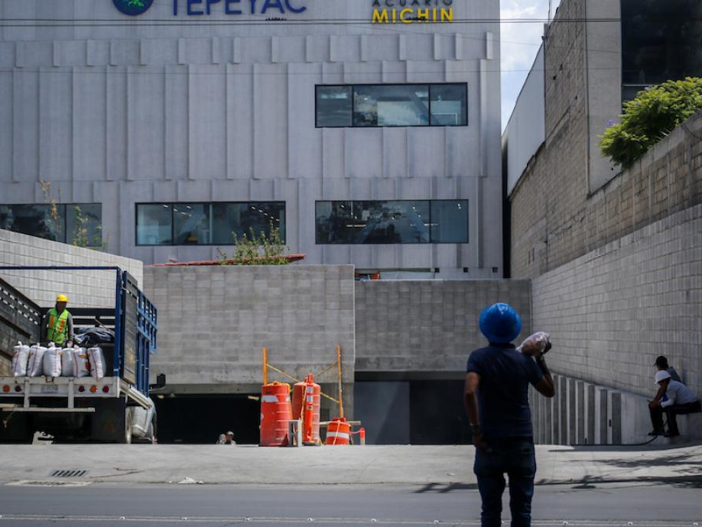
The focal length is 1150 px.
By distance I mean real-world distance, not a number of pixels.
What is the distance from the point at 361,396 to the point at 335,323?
4.09m

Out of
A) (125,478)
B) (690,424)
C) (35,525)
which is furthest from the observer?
(690,424)

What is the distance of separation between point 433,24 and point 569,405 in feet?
69.3

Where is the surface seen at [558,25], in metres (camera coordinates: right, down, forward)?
(5.85, -6.70, 32.54)

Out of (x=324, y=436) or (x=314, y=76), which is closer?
(x=324, y=436)

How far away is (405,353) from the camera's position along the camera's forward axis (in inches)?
1378

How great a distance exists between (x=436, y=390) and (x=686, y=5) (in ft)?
48.2

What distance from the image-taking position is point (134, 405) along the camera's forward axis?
21726 millimetres

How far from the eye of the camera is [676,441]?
1799 centimetres

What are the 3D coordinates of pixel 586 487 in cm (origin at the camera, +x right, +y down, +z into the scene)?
(277, 264, 1362)

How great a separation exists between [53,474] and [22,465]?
69 centimetres

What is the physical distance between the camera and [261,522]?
399 inches

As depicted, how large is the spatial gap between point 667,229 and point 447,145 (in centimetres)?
2504

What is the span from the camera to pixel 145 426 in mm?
21857

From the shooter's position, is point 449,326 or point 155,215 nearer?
point 449,326

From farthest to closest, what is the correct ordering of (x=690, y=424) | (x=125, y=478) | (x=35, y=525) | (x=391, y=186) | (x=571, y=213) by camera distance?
(x=391, y=186) → (x=571, y=213) → (x=690, y=424) → (x=125, y=478) → (x=35, y=525)

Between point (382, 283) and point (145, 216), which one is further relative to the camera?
point (145, 216)

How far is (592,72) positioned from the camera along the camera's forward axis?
91.1ft

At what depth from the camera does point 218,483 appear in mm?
14330

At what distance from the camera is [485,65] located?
43837 millimetres

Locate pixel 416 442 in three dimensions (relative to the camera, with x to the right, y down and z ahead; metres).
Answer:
(2.14, 5.81, 37.43)

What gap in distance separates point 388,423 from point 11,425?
17.9m

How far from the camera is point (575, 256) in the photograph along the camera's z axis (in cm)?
2960
